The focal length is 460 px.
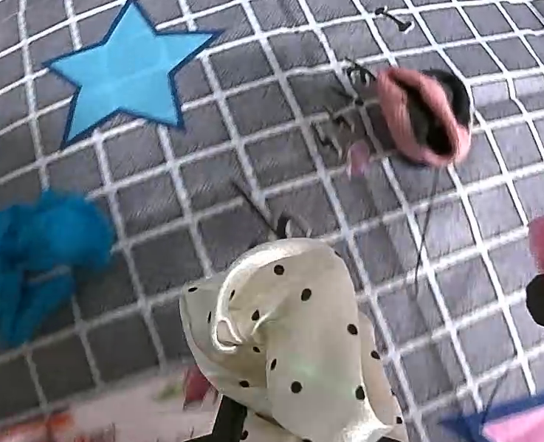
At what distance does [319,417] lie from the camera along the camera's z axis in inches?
3.24

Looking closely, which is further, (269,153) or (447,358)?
(269,153)

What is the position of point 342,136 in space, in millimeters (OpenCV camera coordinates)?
(45, -56, 289)

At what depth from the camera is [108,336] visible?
0.251m

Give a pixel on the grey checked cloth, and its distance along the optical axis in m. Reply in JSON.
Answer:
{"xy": [300, 29], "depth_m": 0.314}

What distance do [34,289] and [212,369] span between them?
0.176 meters

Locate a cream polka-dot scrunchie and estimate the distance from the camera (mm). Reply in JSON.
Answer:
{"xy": [292, 347], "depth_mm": 89}

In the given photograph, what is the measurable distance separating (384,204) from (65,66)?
0.820 ft

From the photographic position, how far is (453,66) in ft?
1.018

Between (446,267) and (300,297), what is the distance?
202mm

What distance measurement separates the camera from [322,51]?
1.011 ft

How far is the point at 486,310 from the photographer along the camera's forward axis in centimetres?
26.3

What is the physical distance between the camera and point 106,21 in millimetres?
314

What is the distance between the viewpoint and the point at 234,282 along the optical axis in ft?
0.323

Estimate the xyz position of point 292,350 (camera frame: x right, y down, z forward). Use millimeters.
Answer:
(4, 26, 89)

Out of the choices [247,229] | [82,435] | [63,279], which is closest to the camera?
[82,435]

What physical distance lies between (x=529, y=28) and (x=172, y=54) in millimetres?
297

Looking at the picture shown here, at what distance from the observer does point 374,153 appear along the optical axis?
28.6 cm

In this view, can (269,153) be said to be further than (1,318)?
Yes
